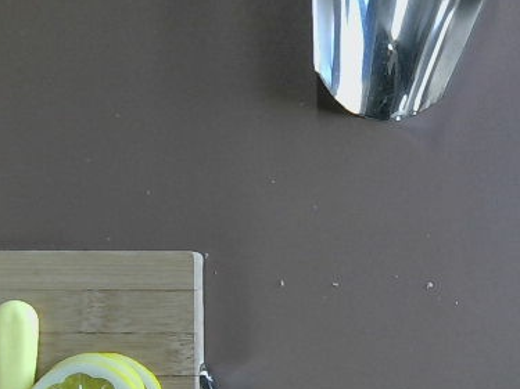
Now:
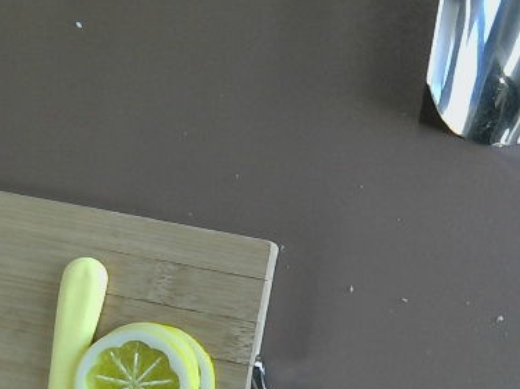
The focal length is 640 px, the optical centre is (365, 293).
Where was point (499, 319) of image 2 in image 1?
[429, 285]
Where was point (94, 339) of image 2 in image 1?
[36, 379]
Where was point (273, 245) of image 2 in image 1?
[197, 255]
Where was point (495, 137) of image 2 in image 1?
[394, 108]
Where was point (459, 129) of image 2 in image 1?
[356, 109]
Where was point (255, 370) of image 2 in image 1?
[202, 379]
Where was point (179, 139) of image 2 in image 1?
[83, 166]
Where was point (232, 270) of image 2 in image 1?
[160, 286]
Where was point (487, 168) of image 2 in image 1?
[392, 142]
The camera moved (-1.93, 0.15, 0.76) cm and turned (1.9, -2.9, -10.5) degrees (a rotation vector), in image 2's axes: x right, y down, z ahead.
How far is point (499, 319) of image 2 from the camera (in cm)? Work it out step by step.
Match in image 1: (429, 285)
Lens distortion: small
With the camera's turn undone = (429, 285) rotated by (-1.9, 2.9, 10.5) degrees = (460, 321)
Shift in x = 460 − 499 = -39 px
Pixels from centre = 460 − 365 = 95 px
Depth = (focal length × move right − pixels from centre × move ahead) / shift = (640 × (-1.93) − 95 × 0.76) / (-39) = (-1235.2 − 72.2) / (-39) = -1307.4 / (-39) = 33.5 cm
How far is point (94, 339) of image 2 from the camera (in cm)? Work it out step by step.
Match in image 1: (36, 379)
Lens distortion: small
With the camera's turn undone = (36, 379) rotated by (-1.9, 2.9, 10.5) degrees = (63, 341)
Shift in x = 63 − 94 = -31 px
Pixels from centre = 63 − 365 = -302 px
Depth = (focal length × move right − pixels from centre × move ahead) / shift = (640 × (-1.93) − (-302) × 0.76) / (-31) = (-1235.2 − (-229.52)) / (-31) = -1005.68 / (-31) = 32.4 cm
